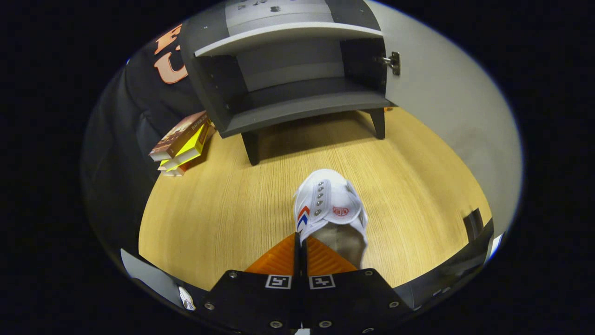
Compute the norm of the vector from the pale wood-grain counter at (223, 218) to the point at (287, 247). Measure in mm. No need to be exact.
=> 222
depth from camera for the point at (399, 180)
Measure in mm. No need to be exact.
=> 265
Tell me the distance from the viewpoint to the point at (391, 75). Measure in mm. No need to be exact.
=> 200
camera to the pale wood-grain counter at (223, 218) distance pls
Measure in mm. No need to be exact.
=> 275
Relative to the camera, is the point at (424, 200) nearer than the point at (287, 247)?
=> no
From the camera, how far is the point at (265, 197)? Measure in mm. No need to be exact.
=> 295
